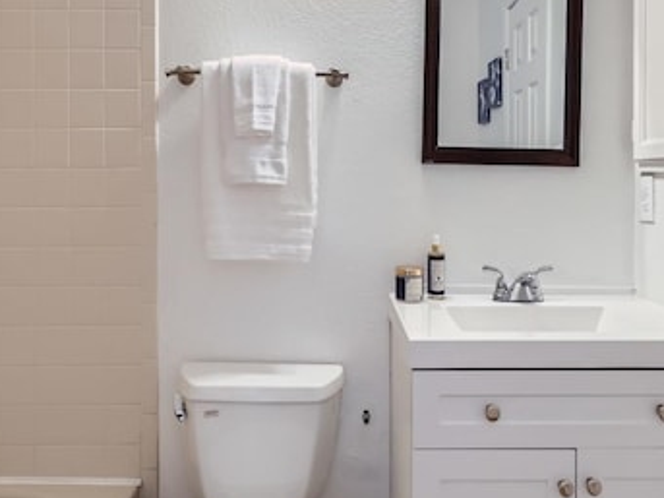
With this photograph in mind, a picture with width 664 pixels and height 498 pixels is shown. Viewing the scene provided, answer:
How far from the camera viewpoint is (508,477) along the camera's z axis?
4.82 ft

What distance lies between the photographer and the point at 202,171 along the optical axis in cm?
188

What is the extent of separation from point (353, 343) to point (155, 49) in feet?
3.31

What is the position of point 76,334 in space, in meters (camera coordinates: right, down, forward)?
(-0.73, 0.24, 1.98)

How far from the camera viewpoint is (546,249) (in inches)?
77.9

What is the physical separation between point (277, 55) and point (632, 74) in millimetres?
1027

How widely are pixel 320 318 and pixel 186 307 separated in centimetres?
38

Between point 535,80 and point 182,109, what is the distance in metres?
1.01

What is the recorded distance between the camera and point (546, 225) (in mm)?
1972

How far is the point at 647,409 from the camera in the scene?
1.46m

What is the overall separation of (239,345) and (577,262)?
1.01 m

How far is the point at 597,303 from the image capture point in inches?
74.9

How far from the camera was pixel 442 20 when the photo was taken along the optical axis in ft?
6.18

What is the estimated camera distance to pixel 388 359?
1994 mm

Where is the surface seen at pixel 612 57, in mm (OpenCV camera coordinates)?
(816, -558, 1922)

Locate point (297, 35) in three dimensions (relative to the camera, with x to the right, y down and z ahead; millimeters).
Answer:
(-100, -613, 1905)

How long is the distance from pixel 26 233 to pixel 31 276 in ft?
0.40

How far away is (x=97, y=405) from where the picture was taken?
2.00 m
